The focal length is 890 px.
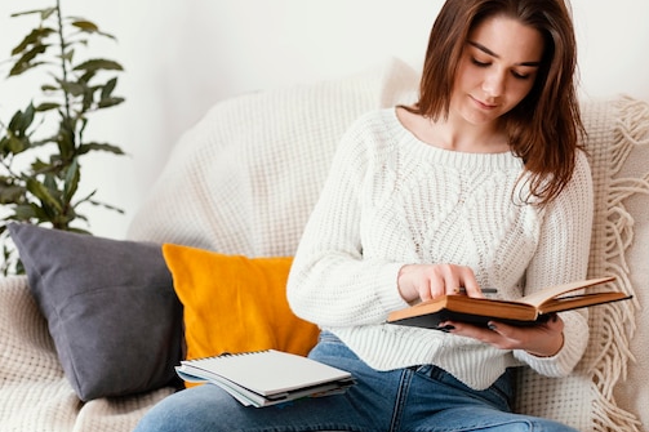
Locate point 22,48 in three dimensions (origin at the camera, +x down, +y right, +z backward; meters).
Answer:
(-0.37, -0.67, -1.95)

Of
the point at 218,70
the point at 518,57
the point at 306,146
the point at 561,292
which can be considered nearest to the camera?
the point at 561,292

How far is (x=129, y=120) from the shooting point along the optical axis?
8.03 ft

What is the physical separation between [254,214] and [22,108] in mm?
960

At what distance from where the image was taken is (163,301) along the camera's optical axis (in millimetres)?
1641

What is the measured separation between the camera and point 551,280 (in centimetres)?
144

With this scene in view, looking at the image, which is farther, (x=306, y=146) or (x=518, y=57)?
(x=306, y=146)

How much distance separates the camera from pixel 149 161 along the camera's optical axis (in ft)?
7.99

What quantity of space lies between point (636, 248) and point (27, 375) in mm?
1086

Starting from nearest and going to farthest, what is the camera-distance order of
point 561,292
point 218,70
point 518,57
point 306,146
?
point 561,292 → point 518,57 → point 306,146 → point 218,70

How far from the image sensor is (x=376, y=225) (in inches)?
57.0

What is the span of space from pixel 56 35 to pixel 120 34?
180mm

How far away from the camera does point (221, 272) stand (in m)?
1.64

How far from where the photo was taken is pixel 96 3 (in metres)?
2.39

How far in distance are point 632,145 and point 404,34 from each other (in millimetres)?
654

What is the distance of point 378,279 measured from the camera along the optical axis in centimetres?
136

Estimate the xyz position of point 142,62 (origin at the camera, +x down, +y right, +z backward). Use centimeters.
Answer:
(-42, -49, -240)

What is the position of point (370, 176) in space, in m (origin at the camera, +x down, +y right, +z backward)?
(-0.07, 0.08, -1.48)

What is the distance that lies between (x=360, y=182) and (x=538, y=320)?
0.43 metres

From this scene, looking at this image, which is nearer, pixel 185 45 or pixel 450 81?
pixel 450 81

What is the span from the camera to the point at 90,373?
153 cm

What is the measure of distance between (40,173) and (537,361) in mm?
1220

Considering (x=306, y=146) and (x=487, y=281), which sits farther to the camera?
(x=306, y=146)
